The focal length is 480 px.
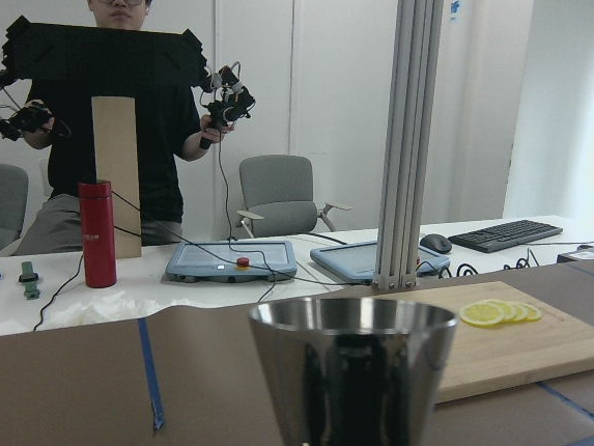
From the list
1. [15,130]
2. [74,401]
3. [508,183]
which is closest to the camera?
[74,401]

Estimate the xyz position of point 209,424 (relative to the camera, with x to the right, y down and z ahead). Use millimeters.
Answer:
(-81, 188, 450)

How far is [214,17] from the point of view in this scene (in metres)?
2.402

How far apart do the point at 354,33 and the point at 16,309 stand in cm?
233.1

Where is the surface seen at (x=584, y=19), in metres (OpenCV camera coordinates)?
(1.482, -1.052, 2.460)

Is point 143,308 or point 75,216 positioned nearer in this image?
point 143,308

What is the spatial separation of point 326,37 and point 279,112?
0.483 m

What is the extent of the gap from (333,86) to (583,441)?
8.201 feet

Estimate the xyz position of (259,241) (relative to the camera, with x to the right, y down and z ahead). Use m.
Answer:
(-0.100, 0.049, 1.299)

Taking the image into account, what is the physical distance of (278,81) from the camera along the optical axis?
260.5 centimetres

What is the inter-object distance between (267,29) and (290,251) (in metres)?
1.694

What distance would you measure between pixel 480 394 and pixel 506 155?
2.237m

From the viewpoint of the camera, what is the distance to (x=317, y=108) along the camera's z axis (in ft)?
8.964

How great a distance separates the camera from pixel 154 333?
0.622 m

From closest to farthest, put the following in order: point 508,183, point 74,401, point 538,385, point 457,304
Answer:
point 74,401 → point 538,385 → point 457,304 → point 508,183

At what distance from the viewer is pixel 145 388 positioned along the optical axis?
1.651 feet

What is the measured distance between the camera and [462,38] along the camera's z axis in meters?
2.616

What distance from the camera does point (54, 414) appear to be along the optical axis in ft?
1.506

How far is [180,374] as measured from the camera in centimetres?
53.1

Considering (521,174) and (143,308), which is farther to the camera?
(521,174)

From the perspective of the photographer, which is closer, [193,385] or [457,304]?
[193,385]

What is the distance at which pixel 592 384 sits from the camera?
0.529 metres

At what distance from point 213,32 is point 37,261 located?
63.89 inches
